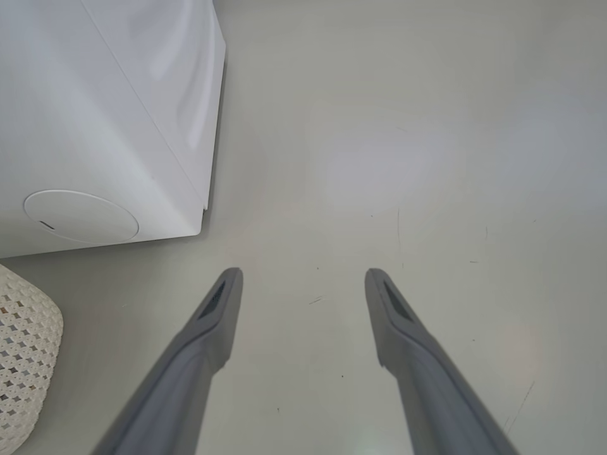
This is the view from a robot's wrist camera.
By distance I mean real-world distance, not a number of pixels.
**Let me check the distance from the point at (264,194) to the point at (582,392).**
36.5 cm

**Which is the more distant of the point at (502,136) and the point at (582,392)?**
The point at (502,136)

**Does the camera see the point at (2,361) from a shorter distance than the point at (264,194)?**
Yes

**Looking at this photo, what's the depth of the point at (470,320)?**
29.6 cm

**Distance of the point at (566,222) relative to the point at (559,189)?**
4.3 cm

